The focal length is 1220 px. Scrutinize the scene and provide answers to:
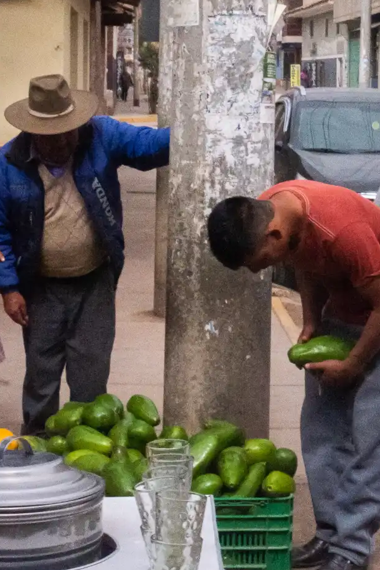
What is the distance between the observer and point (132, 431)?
427 centimetres

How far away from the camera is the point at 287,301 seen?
11026mm

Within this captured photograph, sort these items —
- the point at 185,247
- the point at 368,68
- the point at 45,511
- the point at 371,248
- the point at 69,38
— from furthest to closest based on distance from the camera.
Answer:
the point at 368,68 > the point at 69,38 > the point at 185,247 > the point at 371,248 > the point at 45,511

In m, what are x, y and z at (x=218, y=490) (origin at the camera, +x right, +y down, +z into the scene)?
(0.10, 0.68, 4.13)

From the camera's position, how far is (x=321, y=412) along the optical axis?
14.6 ft

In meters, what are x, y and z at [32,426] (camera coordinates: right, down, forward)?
(-0.67, 0.60, 5.32)

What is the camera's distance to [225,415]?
4699 mm

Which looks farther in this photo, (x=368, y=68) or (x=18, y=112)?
(x=368, y=68)

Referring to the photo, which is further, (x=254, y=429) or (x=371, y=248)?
(x=254, y=429)

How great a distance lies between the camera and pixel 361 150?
1189cm

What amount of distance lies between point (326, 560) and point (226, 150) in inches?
60.0

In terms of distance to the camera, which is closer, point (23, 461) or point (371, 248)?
point (23, 461)

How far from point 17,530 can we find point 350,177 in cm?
903

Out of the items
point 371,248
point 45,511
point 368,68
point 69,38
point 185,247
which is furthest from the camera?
point 368,68

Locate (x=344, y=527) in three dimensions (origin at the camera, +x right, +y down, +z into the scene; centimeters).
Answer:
(55, 85, 438)

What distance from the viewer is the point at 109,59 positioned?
1779 inches

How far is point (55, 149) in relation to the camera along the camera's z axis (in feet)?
16.1

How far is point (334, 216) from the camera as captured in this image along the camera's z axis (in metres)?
3.85

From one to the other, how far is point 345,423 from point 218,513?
628 mm

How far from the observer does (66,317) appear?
5190mm

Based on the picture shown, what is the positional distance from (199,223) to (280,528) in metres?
1.14

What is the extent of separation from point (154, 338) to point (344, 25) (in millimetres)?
47886

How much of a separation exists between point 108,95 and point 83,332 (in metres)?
32.0
